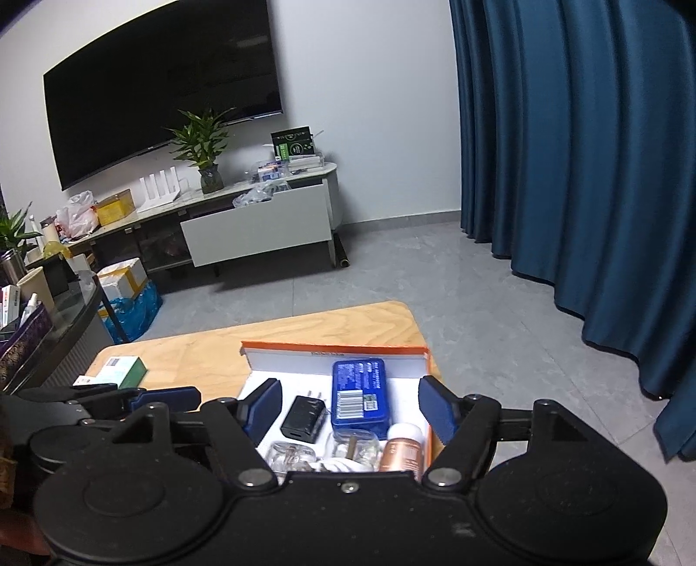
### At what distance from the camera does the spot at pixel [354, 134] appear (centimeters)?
Maybe 147.5 centimeters.

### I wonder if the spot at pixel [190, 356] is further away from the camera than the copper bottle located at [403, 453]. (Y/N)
Y

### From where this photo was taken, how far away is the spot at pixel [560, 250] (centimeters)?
Its depth is about 101.1 centimeters.

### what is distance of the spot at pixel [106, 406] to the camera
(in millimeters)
That's 156 millimeters.

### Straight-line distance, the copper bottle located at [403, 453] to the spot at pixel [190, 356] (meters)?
About 0.350 meters.

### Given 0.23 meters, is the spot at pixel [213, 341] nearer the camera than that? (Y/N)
N

